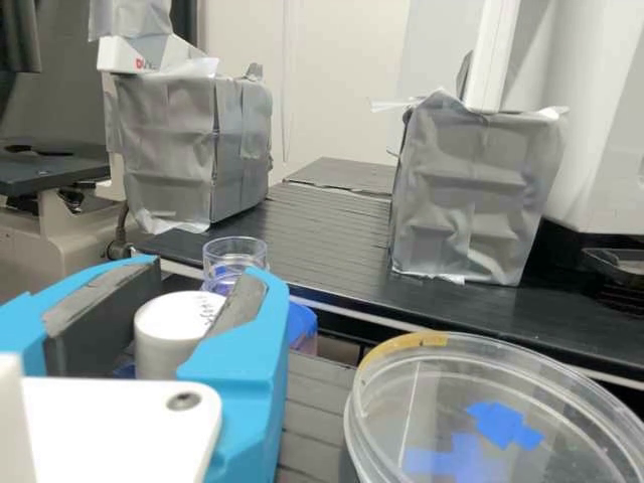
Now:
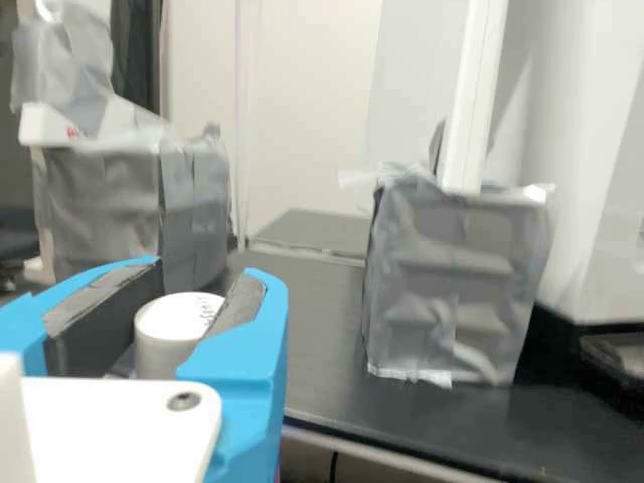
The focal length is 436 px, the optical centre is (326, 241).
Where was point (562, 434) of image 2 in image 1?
[558, 319]
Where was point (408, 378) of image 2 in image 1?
[426, 275]
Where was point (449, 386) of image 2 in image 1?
[462, 283]
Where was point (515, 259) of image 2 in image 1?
[527, 172]
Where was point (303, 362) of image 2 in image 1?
[337, 264]
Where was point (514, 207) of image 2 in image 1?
[529, 124]
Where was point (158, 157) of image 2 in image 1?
[214, 84]
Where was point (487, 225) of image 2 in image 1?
[503, 142]
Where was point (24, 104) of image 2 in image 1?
[101, 37]
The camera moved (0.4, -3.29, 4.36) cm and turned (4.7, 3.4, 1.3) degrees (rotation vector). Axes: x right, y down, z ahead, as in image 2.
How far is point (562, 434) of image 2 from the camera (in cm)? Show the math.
In image 1: (558, 319)
Lens distortion: small
Corrected for the turn = (558, 319) rotated by (-4.7, -3.4, -1.3) degrees = (532, 349)
Disparity in y = 349 - 434 = -85 px
Pixels from centre = 349 - 241 = 108 px
Depth = (focal length × move down - pixels from centre × move ahead) / disparity = (436 × (-3.29) - 108 × 4.36) / (-85) = (-1434.44 - 470.88) / (-85) = -1905.32 / (-85) = 22.4 cm
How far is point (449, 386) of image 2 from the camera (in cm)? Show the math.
In image 1: (462, 283)
Lens distortion: small
Corrected for the turn = (462, 283) rotated by (-4.7, -3.4, -1.3) degrees = (437, 316)
Disparity in y = 316 - 386 = -70 px
Pixels from centre = 316 - 241 = 75 px
Depth = (focal length × move down - pixels from centre × move ahead) / disparity = (436 × (-3.29) - 75 × 4.36) / (-70) = (-1434.44 - 327) / (-70) = -1761.44 / (-70) = 25.2 cm
